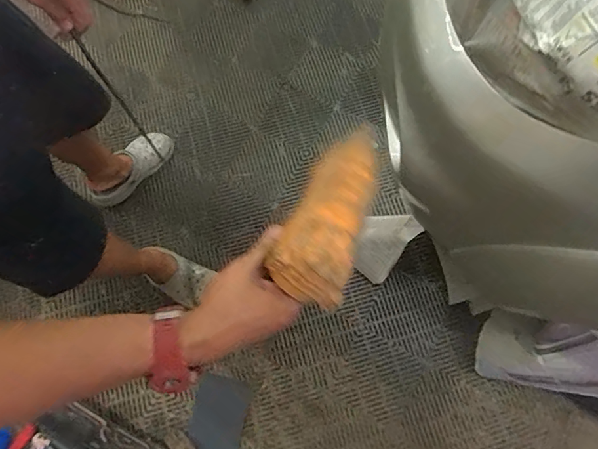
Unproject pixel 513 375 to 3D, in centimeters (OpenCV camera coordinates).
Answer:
(49.5, 34.8, 97.1)

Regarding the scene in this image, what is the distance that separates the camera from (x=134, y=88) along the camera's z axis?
1.545 m

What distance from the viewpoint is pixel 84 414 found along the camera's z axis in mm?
1038

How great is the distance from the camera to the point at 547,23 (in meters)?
0.362

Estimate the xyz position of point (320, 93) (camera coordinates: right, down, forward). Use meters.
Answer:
(0.101, -0.585, 1.938)

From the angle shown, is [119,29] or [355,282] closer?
[355,282]

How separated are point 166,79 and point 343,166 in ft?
4.531

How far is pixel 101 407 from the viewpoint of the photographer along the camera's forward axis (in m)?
1.122

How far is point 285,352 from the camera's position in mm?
1212

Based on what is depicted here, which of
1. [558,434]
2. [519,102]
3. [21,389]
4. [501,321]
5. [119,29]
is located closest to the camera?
[21,389]

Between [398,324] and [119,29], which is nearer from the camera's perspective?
[398,324]

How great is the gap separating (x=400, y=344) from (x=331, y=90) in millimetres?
1217

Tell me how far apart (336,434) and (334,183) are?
942mm

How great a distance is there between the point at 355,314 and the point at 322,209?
2.954ft

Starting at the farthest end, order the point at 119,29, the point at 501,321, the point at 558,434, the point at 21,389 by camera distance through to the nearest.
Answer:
the point at 119,29, the point at 558,434, the point at 501,321, the point at 21,389

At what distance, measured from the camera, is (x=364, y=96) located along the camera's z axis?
6.373ft

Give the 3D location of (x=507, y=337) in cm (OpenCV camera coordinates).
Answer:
(47.9, 26.0, 96.6)

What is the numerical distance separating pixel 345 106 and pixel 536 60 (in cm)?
150.0

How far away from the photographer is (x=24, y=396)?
391 millimetres

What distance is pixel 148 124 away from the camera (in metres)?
1.532

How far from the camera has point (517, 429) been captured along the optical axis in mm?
1106

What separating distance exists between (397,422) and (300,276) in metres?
0.954
